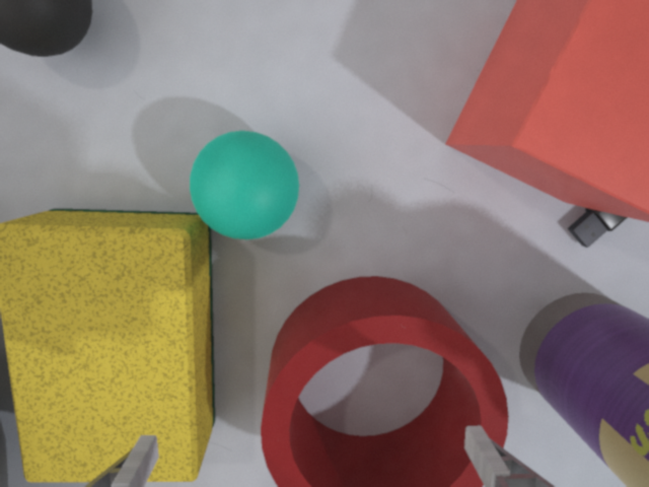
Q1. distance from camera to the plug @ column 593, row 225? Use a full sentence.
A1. The plug @ column 593, row 225 has a depth from the camera of 7.8 inches.

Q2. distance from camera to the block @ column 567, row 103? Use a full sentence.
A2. The block @ column 567, row 103 has a depth from the camera of 5.1 inches.

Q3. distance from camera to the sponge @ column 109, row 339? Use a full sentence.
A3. The sponge @ column 109, row 339 has a depth from the camera of 6.5 inches.

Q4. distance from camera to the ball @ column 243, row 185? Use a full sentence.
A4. The ball @ column 243, row 185 has a depth from the camera of 5.9 inches.

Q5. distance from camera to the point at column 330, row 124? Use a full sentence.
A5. The point at column 330, row 124 has a depth from the camera of 7.4 inches.

